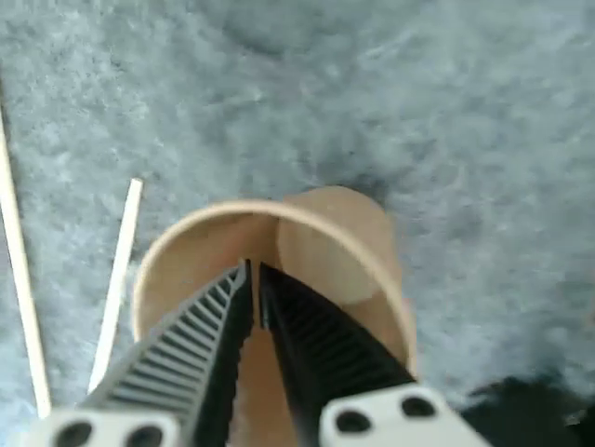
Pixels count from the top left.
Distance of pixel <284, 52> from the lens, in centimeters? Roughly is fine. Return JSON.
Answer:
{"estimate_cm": 16}
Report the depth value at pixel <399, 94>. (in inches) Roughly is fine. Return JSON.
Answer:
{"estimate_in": 6}
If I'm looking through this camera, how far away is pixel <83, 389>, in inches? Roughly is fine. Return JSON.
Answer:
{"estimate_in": 9}
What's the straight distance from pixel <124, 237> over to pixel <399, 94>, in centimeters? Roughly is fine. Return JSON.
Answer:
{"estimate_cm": 13}
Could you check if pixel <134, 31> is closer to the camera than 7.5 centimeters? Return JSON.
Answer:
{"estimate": false}
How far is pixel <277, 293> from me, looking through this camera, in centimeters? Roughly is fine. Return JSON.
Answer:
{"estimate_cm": 12}
